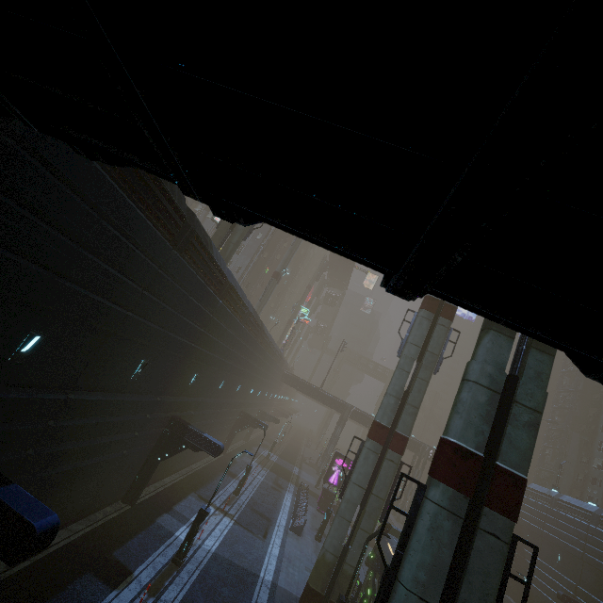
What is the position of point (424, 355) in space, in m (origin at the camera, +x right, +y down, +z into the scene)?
(7.90, 3.48, 19.38)

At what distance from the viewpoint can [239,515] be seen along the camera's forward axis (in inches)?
864

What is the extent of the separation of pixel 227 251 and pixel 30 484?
53.0 ft

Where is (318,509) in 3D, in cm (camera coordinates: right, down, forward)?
(183, 2182, 3167)

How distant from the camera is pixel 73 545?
40.4 feet

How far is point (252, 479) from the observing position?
3080 centimetres

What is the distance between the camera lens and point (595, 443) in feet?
172

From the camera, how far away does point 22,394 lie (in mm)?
8297

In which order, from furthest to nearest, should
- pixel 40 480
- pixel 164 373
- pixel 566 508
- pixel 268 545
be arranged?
pixel 566 508, pixel 268 545, pixel 164 373, pixel 40 480

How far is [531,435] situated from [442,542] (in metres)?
3.68

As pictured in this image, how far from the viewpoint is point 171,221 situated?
11328mm

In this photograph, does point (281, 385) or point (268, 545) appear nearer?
point (268, 545)

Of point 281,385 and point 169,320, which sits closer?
point 169,320

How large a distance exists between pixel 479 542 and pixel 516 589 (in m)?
48.1

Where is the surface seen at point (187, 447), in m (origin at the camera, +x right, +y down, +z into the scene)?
(-6.55, 8.40, 17.39)

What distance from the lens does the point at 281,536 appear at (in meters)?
22.2

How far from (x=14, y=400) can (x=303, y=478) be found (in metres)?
41.0

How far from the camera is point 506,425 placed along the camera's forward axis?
8.35 metres

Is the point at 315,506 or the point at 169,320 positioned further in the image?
the point at 315,506

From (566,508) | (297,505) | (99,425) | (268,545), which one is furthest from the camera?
(566,508)

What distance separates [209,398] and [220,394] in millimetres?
1440

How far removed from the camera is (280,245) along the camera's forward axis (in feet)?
174

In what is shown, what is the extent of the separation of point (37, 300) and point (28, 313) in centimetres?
52
